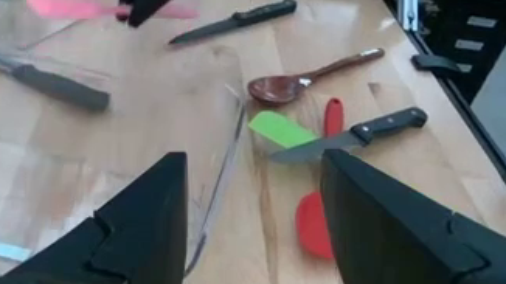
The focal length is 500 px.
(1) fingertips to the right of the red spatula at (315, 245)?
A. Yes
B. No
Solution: B
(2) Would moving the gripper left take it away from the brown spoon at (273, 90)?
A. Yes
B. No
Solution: A
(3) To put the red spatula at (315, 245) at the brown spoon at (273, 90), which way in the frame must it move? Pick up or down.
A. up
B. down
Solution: A
